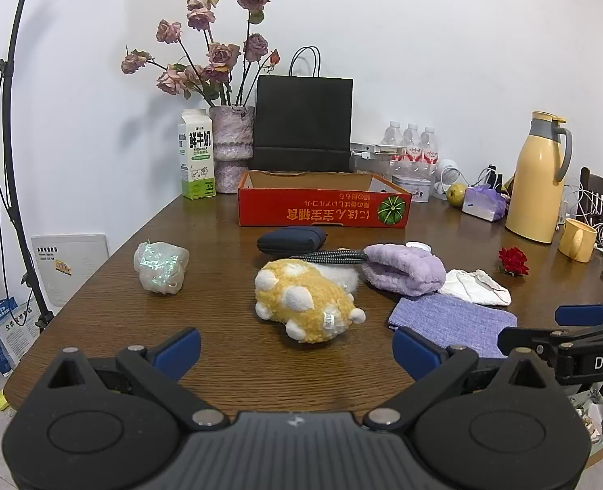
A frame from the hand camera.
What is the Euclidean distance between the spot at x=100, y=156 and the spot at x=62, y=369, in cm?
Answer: 101.2 cm
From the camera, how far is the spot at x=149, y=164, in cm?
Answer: 84.5 cm
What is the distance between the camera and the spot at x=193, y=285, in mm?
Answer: 341 mm
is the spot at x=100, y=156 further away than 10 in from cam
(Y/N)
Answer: Y
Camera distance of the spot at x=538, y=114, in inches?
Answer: 19.6 in
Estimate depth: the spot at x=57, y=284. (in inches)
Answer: 37.5 in
